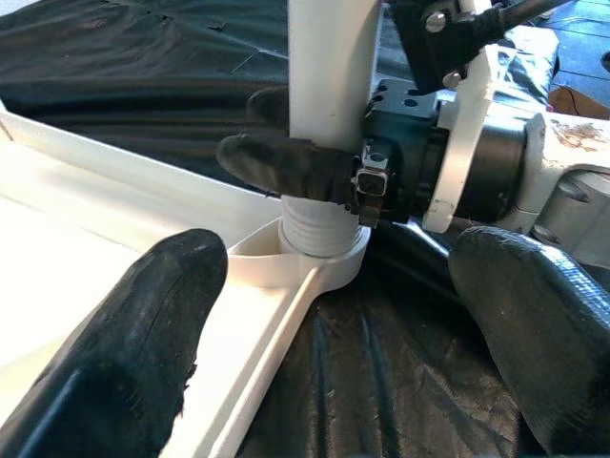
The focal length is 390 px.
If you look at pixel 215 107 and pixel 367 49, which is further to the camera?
pixel 215 107

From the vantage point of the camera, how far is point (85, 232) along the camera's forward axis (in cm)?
26.2

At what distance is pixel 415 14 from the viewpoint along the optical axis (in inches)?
5.04

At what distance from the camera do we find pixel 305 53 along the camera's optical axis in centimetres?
16.5

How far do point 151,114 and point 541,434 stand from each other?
15.74 inches

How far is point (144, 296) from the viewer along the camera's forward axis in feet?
0.21

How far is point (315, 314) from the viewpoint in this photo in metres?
0.23

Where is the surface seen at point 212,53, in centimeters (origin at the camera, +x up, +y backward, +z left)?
(21.8, -48.6, 12.2)

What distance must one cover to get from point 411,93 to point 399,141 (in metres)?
0.03

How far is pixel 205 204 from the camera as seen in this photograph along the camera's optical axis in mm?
266

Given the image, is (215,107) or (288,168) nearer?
(288,168)

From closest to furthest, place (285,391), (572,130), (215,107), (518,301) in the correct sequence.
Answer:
(518,301)
(572,130)
(285,391)
(215,107)

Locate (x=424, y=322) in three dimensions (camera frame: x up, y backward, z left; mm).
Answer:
(-55, -222, -66)

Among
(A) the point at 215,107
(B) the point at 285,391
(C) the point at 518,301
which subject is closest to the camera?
(C) the point at 518,301

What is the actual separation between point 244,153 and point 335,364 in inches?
4.73

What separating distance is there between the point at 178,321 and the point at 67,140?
0.29 meters

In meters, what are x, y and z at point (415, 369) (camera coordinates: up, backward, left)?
(-0.075, -0.204, -0.056)

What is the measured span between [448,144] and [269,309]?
0.420 feet

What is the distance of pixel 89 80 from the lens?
420mm

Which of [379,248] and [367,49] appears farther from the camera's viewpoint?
[379,248]

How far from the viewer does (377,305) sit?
0.761ft

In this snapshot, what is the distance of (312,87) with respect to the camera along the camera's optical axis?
171 mm

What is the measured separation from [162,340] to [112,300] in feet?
0.04
